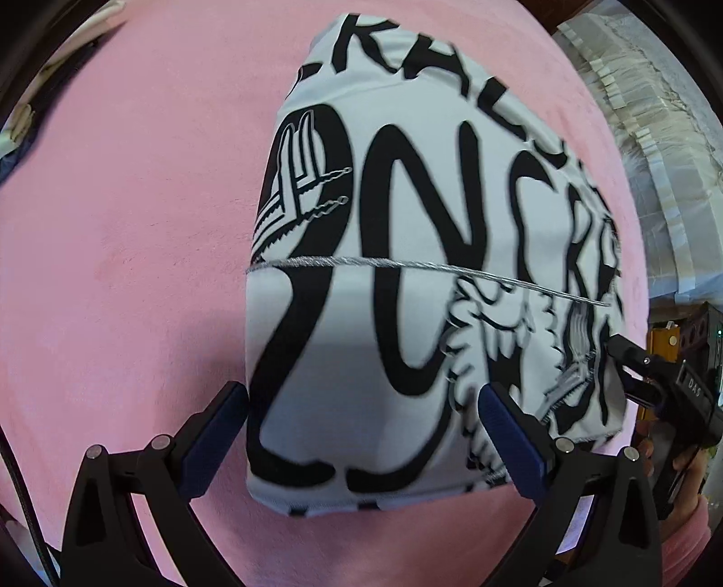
> Assess if the surface at (x=580, y=374) is at a larger distance from the camera than the surface at (x=491, y=329). Return a boolean.
True
> Between the surface at (x=546, y=408) and the surface at (x=385, y=307), which is at greater depth?
The surface at (x=546, y=408) is farther.
> Can you measure the surface at (x=580, y=374) to the surface at (x=491, y=329)?
approx 10.9 centimetres
> In three-dimensional space, how far apart are the surface at (x=250, y=335) and the surface at (x=546, y=408)?
About 17.6 centimetres apart.
> Report the depth value at the surface at (x=324, y=302).
Roughly 10.5 centimetres.
> distance from camera to the surface at (x=250, y=335)?
It's roughly 10.5 centimetres from the lens.
> Can you measure the surface at (x=385, y=307) to the surface at (x=324, y=302)?
About 2.4 centimetres apart.
